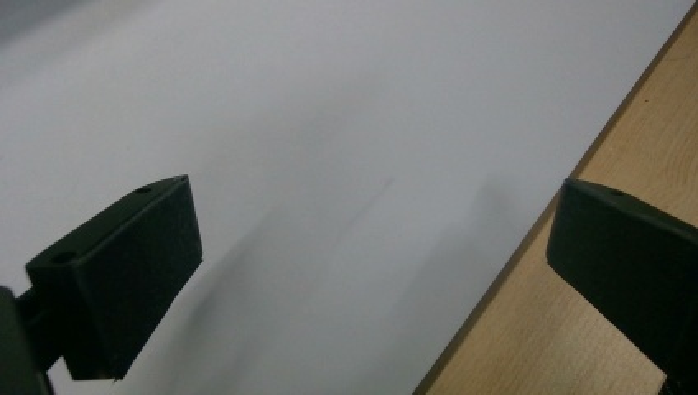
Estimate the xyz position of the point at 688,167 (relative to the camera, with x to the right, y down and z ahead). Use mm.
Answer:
(132, -12, 138)

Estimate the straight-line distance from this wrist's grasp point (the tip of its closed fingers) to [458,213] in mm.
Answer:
29

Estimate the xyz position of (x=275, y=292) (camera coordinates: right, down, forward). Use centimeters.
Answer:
(-2.2, 2.9, 10.9)

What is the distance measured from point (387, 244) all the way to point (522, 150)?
6.4 centimetres

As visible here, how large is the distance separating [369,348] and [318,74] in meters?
0.11

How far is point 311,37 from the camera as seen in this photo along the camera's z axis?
15.6 centimetres

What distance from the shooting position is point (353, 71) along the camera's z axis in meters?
0.15

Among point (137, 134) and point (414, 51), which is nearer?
point (137, 134)

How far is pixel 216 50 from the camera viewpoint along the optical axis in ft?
0.50

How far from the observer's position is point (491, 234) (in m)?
0.12

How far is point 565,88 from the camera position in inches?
5.78

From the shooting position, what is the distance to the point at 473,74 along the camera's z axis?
14.9 cm

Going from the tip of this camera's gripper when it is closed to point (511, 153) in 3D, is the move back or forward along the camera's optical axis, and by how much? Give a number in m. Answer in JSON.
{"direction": "forward", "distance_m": 0.021}

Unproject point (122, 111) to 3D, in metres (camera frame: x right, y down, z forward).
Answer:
(-0.088, -0.034, 0.138)

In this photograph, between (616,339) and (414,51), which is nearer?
(616,339)

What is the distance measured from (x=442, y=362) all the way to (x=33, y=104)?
179 millimetres

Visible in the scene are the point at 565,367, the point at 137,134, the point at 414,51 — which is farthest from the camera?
the point at 414,51

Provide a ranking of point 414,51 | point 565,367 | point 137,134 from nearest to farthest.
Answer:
point 565,367 → point 137,134 → point 414,51

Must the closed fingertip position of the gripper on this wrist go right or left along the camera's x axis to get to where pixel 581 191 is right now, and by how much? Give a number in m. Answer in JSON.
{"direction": "right", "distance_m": 0.039}

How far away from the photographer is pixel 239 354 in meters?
0.10

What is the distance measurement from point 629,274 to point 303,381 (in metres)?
0.08

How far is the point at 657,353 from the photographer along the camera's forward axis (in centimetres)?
6.4

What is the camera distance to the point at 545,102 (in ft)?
0.47

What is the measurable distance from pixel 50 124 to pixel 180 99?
4.9 centimetres

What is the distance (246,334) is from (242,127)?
0.07m

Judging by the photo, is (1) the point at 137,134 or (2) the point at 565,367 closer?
(2) the point at 565,367

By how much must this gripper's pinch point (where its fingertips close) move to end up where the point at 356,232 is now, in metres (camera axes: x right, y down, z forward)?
(-0.008, 0.010, 0.006)
